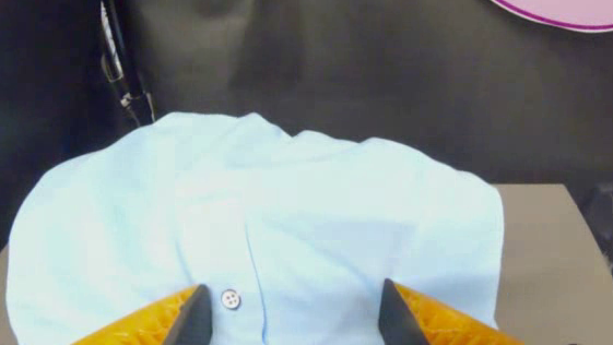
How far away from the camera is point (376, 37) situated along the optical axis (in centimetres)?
35.7

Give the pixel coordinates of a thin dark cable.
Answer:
(120, 57)

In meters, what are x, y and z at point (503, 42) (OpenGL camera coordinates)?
(0.218, 0.163, -0.328)

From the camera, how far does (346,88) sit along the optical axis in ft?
1.342

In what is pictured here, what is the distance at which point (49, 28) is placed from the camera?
0.230 m

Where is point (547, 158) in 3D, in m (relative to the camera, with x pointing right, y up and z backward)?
(0.346, 0.019, -0.431)

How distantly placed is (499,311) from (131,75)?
442mm

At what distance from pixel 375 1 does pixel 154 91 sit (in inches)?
11.57

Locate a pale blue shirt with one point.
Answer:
(275, 230)

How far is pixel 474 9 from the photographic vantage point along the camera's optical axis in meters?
0.308

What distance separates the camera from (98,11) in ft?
0.962

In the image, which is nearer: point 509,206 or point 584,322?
point 584,322

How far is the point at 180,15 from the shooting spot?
0.348 m

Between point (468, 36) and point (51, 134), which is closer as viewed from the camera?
point (51, 134)

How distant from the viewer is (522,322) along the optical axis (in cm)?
14.5

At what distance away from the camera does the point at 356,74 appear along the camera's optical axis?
394 mm

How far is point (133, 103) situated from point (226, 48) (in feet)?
0.449

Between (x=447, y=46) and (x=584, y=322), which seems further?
(x=447, y=46)

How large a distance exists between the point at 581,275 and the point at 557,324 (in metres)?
0.044
